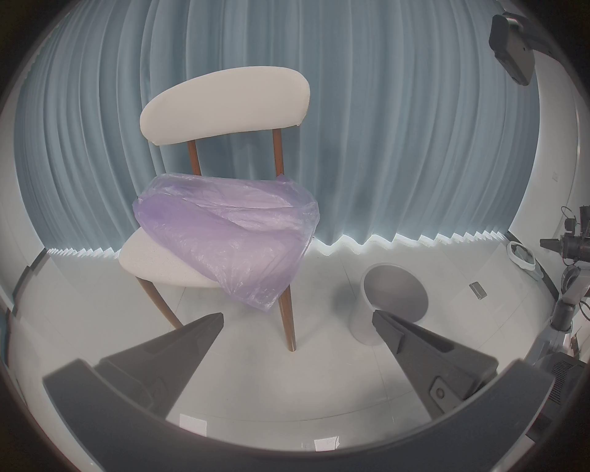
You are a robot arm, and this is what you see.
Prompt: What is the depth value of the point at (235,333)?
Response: 527 millimetres.

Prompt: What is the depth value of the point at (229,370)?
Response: 414 millimetres.

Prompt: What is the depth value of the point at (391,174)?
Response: 718 millimetres.

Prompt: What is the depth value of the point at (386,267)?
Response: 487 millimetres.

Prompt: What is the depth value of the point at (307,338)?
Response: 520 millimetres.

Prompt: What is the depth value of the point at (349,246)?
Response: 929 millimetres.

